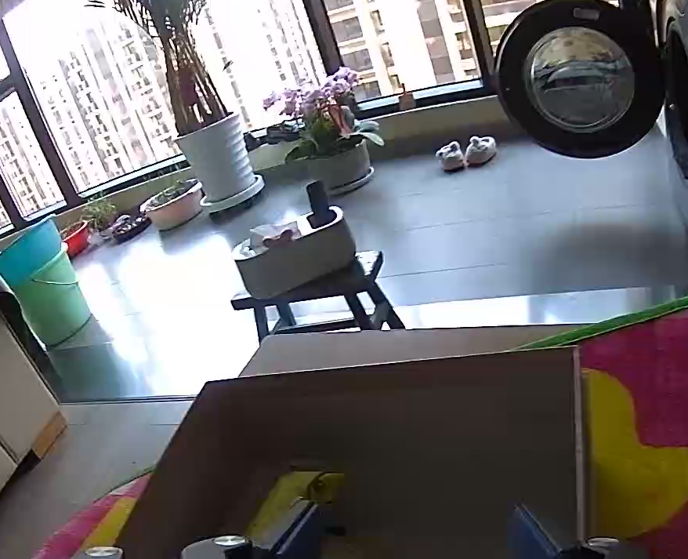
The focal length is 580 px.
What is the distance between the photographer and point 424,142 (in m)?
2.582

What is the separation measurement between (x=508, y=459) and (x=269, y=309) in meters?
1.080

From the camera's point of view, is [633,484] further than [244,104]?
No

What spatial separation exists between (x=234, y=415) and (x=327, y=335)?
0.536ft

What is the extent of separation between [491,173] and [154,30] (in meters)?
1.655

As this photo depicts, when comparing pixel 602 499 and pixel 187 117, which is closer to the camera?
pixel 602 499

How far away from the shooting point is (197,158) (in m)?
2.577

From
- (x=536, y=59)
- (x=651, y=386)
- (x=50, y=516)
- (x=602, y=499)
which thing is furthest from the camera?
(x=536, y=59)

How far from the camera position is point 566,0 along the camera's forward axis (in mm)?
1453

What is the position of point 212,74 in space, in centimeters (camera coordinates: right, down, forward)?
(-64.4, -99.8, 266.4)

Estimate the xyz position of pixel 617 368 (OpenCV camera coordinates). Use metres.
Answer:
(0.158, 0.048, 0.311)

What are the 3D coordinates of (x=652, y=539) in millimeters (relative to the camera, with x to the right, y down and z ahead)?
(135, 111, 211)

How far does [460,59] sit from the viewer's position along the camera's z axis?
2466 millimetres

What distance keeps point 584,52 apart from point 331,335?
1.467 meters

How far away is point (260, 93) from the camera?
2.778 metres

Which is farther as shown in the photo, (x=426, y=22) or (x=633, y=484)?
(x=426, y=22)

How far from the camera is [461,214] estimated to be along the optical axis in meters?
1.913

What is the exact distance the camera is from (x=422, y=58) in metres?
2.520

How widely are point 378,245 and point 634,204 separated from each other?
2.689 ft

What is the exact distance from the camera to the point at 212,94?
8.490ft

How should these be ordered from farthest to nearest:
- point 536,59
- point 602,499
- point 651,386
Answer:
point 536,59
point 651,386
point 602,499

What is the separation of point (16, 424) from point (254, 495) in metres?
1.394

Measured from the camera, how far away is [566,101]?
1.619 meters
